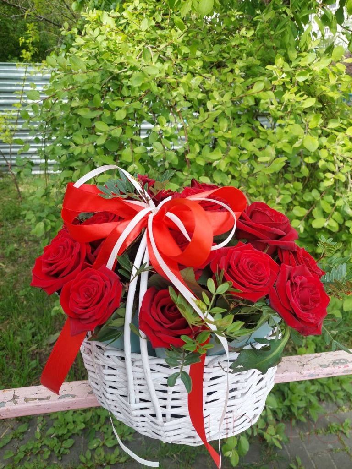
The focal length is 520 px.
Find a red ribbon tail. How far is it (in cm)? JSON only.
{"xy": [198, 406], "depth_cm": 65.5}
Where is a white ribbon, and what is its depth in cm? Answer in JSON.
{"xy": [167, 272], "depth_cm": 63.6}
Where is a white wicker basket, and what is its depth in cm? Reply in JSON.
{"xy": [172, 402], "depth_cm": 68.6}
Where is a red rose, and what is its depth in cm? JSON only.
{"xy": [299, 298], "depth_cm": 64.3}
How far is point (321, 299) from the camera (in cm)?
64.7
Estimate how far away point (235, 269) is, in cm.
63.1
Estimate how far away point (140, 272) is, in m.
0.644
